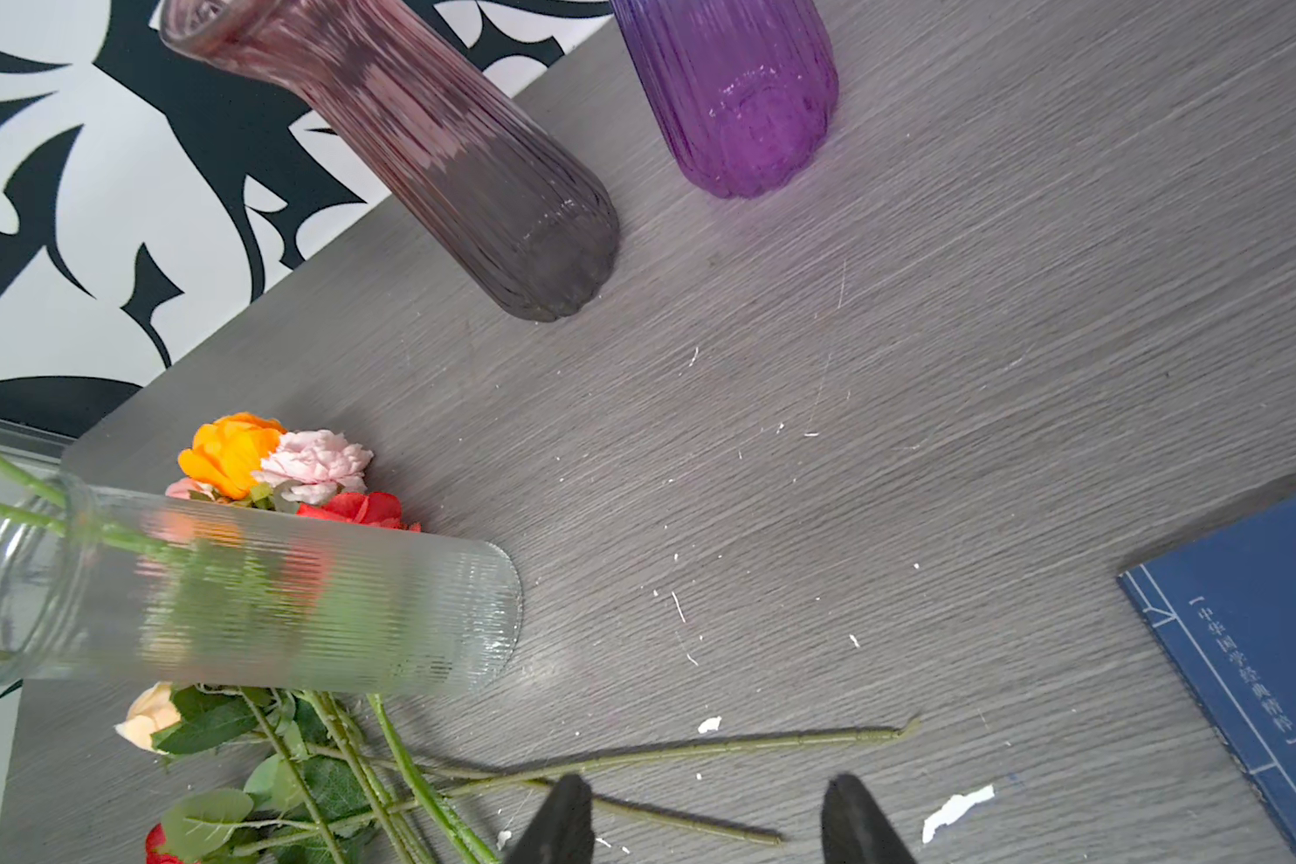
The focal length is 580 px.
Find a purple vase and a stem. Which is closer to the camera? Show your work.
Purple vase: pixel (721, 26), depth ≈ 27.2 cm
Stem: pixel (331, 841), depth ≈ 34.2 cm
Comparison: 27.2 < 34.2
Closer to the camera: purple vase
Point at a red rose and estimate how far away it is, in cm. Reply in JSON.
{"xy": [377, 502], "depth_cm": 39.1}
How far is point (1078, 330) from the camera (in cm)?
26.4
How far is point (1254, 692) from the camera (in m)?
0.201
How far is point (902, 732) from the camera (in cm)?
25.2
